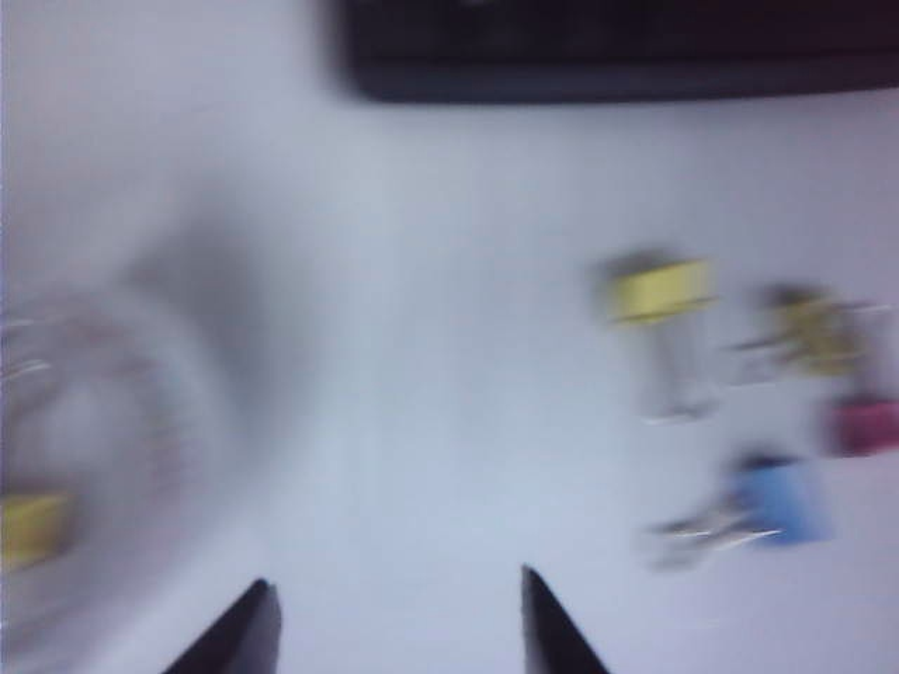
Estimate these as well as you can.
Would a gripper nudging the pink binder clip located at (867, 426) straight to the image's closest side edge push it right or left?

Right

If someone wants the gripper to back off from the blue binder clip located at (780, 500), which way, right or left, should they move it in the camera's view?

Left

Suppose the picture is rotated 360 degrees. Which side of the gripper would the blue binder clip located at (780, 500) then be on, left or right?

Right

